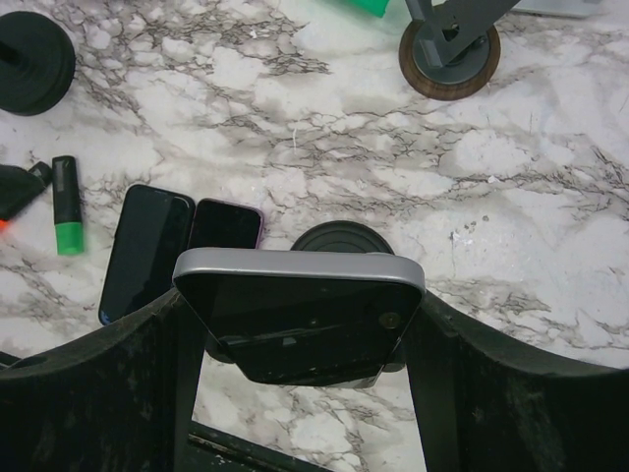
Say how much deeper the spot at pixel (572, 129) sits than the phone seen at (295, 310). Give it in centimeters. A rough figure will do.
Answer:
24 centimetres
In this photo, does the spot at pixel (117, 17) lie less than 20 centimetres from the point the shot was taken from? Yes or no?
Answer:
no
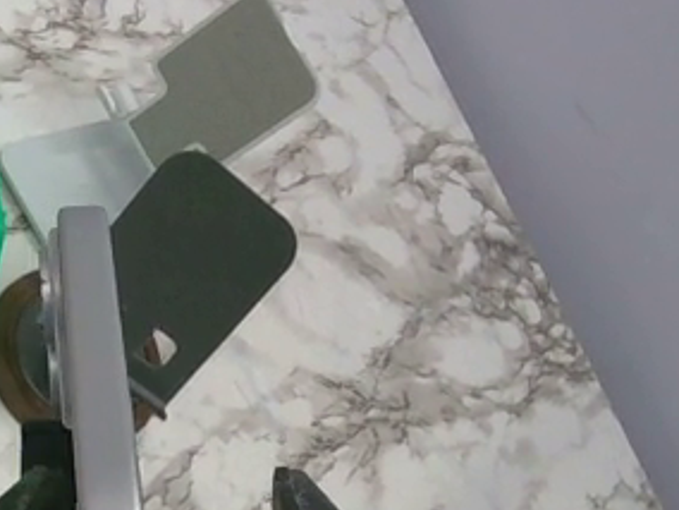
Say how much deeper the spot at pixel (419, 422) sits than the spot at pixel (46, 80). Give it in centimeters. A rough figure will do.
Answer:
9 centimetres
In this photo, does the phone seen at (96, 480) lie less than 8 centimetres from the point the shot was taken from? Yes or no?
Answer:
no
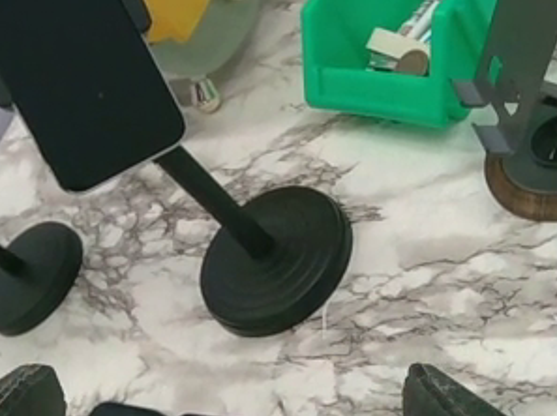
In this photo, does the dark phone seen at (64, 21) lie less than 80 centimetres from the point the shot was taken from? Yes or no?
Answer:
yes
